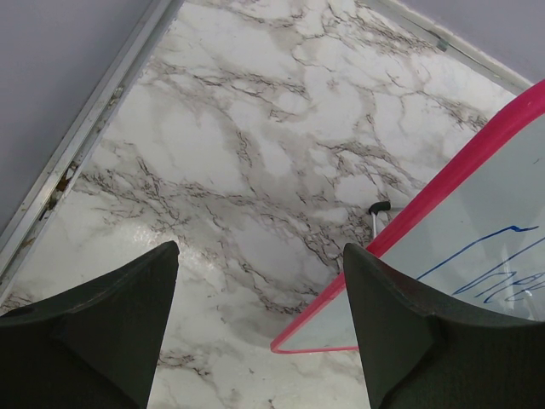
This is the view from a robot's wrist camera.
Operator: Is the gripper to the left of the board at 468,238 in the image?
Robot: yes
